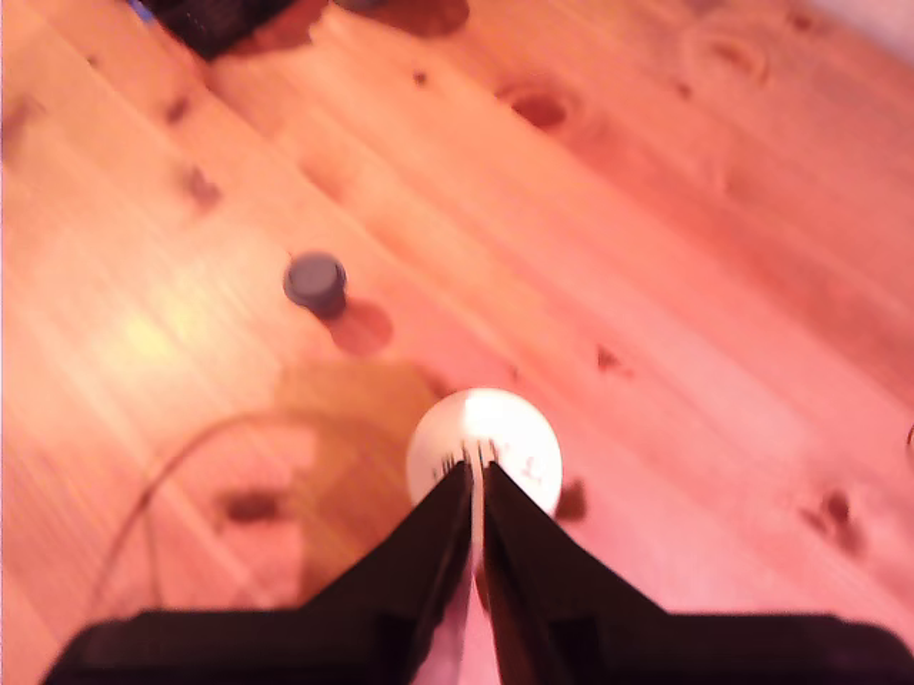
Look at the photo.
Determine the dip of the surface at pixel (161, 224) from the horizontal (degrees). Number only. 0
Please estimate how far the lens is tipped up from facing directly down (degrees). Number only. 22
